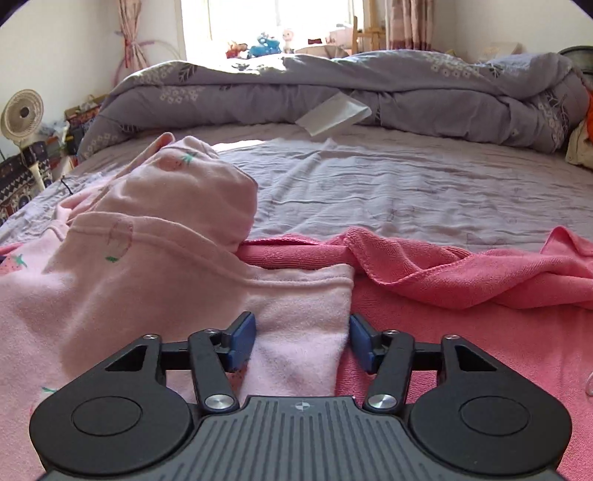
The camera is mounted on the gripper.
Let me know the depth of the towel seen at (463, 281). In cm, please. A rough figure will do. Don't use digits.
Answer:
fifteen centimetres
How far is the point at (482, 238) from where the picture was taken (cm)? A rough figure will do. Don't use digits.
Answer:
twenty-three centimetres
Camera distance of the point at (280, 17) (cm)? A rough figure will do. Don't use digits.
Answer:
one hundred ninety-six centimetres
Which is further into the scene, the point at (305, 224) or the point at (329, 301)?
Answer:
the point at (305, 224)
